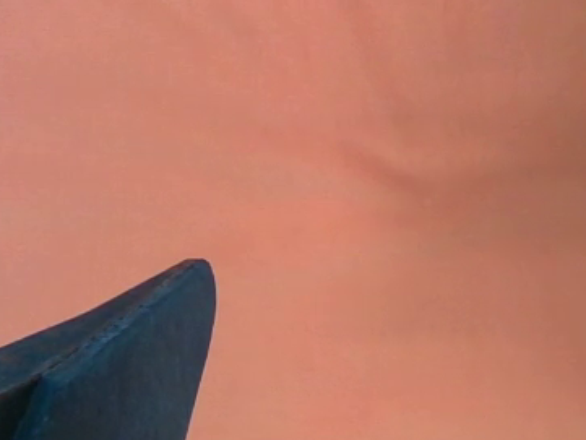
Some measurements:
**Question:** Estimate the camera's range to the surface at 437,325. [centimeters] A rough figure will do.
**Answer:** 24 cm.

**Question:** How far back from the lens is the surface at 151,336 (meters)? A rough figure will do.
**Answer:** Estimated at 0.12 m.

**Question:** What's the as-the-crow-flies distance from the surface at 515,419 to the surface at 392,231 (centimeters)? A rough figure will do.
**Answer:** 8 cm or so.

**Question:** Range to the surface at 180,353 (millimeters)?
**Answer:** I'd say 135 mm.

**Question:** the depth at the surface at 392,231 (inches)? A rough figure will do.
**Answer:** I'd estimate 9 in.

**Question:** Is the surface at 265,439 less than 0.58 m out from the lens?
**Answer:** yes

